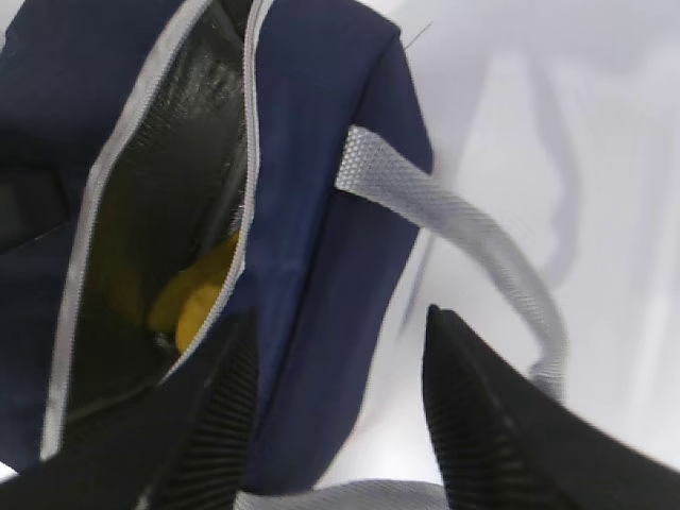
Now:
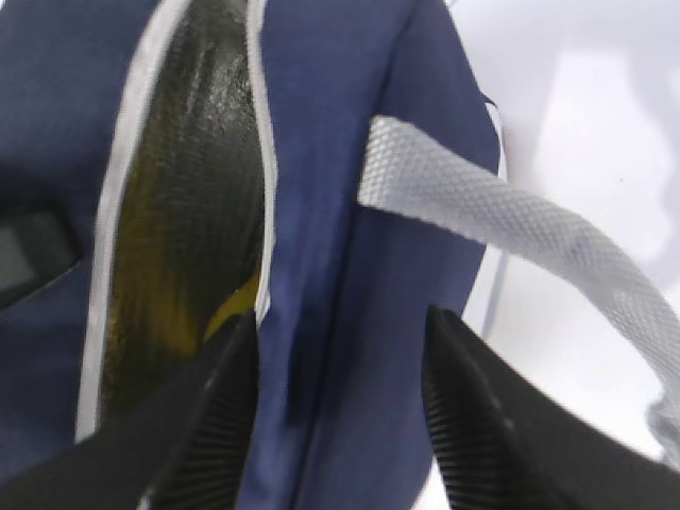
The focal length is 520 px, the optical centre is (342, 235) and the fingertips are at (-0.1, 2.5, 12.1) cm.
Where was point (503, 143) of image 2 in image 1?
[435, 158]
